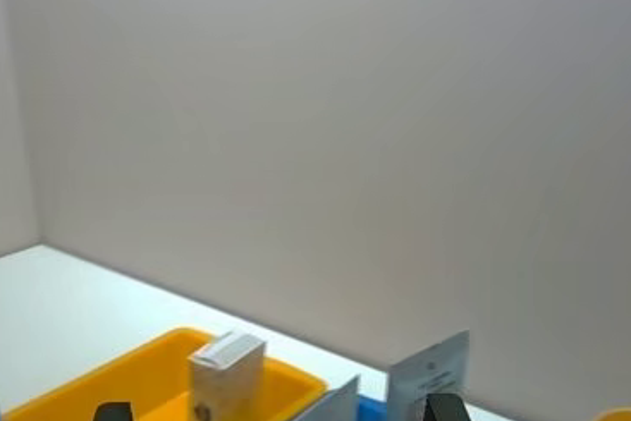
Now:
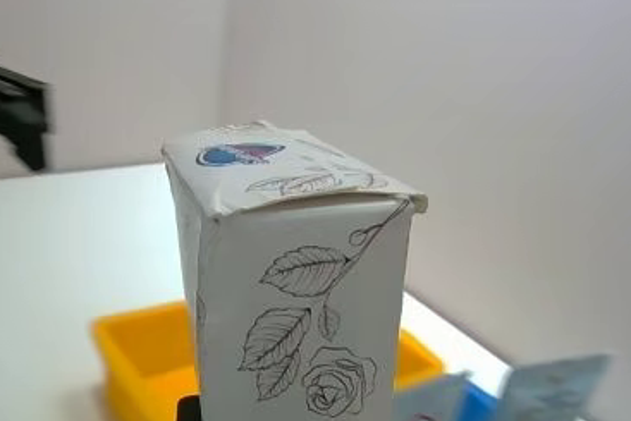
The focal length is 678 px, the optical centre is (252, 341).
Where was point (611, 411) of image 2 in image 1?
[481, 385]
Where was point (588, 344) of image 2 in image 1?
[444, 331]
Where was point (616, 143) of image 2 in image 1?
[417, 148]
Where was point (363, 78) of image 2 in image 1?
[175, 137]
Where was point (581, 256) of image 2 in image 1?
[416, 254]
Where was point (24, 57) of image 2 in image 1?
out of view
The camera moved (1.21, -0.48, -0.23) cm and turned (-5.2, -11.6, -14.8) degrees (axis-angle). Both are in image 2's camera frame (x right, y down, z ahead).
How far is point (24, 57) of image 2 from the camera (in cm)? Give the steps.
Same point in image 1: out of view, so can't triangulate
Depth ~ 88.9 cm
